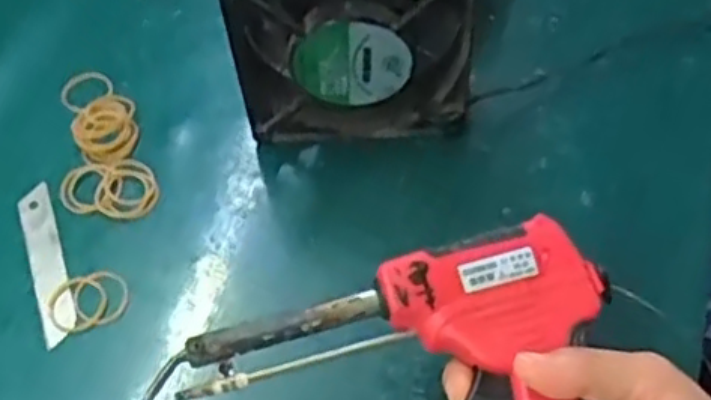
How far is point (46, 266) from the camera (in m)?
0.49
